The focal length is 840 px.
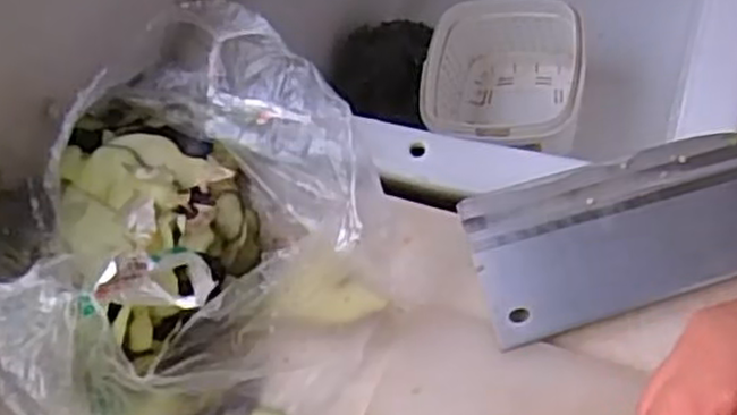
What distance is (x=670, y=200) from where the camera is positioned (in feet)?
1.547

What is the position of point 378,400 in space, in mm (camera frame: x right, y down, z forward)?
(7, 102, 456)

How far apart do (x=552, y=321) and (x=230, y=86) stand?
0.781 ft

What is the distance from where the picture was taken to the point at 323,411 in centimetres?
46.1

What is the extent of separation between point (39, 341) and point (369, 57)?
416 millimetres

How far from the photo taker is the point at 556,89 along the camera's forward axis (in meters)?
0.730

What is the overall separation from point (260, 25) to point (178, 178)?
10.1cm

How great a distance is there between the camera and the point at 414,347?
0.467m

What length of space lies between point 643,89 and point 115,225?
462mm

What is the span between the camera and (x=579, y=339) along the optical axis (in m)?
0.455

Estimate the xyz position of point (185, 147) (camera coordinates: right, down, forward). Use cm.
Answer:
(-10.7, -3.7, 52.5)

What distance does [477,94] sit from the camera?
2.462ft

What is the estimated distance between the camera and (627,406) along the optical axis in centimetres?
42.5

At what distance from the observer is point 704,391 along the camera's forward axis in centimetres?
31.8

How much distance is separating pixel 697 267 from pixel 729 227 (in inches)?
1.21

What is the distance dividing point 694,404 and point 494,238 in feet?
0.601

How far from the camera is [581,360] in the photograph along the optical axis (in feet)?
1.462

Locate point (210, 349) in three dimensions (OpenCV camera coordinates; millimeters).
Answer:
(-63, 58, 364)
